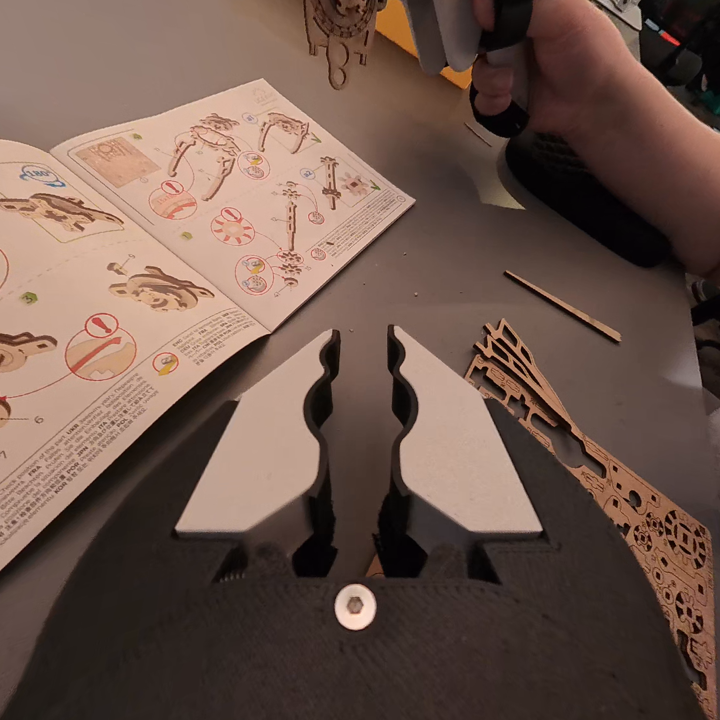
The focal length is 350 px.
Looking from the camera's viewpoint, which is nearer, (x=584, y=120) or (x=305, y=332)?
(x=305, y=332)

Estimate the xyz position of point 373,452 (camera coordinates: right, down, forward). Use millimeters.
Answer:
(7, 44, 165)

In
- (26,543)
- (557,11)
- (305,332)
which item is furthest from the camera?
(557,11)

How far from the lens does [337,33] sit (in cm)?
19.6

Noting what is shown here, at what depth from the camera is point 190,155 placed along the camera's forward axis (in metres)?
0.205

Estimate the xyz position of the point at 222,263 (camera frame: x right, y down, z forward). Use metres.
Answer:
(-0.070, -0.048, 0.180)

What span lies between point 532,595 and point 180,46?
0.348 metres

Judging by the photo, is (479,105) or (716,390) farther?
(716,390)

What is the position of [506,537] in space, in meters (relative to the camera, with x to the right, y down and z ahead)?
(0.026, 0.032, 0.062)

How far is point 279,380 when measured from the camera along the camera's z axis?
0.339ft

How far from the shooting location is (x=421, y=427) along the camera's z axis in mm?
85

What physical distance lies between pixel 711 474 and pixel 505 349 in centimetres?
17.2

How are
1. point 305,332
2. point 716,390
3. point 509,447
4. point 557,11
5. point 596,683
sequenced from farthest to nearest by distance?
point 716,390
point 557,11
point 305,332
point 509,447
point 596,683

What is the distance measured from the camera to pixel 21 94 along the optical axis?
0.614ft

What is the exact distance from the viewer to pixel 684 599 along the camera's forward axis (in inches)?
7.17

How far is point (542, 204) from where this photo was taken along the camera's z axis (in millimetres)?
314

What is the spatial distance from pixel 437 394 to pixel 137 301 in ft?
0.410

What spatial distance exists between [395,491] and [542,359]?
19.5cm

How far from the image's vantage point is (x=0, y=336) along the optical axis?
12.5 centimetres

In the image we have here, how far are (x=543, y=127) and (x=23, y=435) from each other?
1.238ft

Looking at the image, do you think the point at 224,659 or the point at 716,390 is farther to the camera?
the point at 716,390

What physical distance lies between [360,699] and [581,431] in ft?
0.691

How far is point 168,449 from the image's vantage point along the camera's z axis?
0.139 meters
